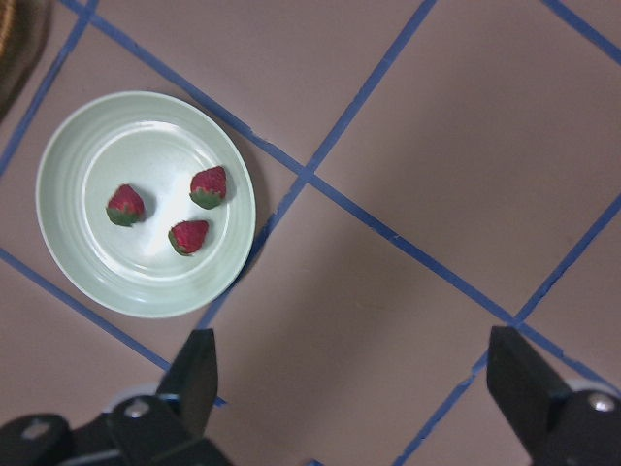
need distance the point at x=500, y=201 to the point at x=28, y=266
Give it in cm. Tell me briefly. Best guess: 45.5 cm.
camera to the point at x=362, y=266 distance pls
Give it in cm. Tell me briefly. 42.6 cm from the camera.
how far away is the point at x=28, y=266 from the camera in this shot
Give it in cm. Tell me briefly. 44.5 cm or so.
how far is it the point at x=212, y=21 to the point at x=592, y=242
Give it in cm. Tell me briefly. The distance is about 39.2 cm.
What distance separates the point at x=212, y=21 from the camera in cm? Tell me briefly. 39.7 cm from the camera.
how far away is the point at x=362, y=266 from the point at x=444, y=212
Give it in cm. Tell me briefly. They're about 9.0 cm apart.
Depth reading at the point at x=356, y=156 in cm? Tell me briefly. Somewhere near 41.0 cm.
